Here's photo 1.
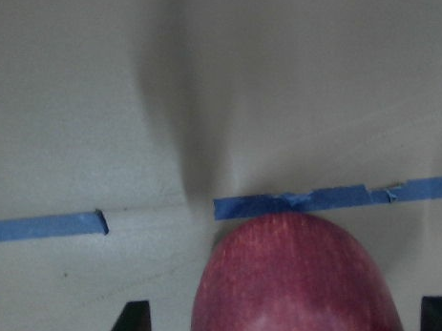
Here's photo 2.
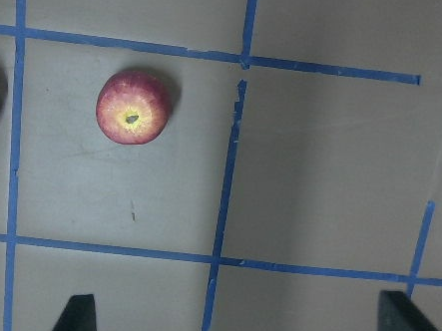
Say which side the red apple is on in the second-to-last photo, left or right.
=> Right
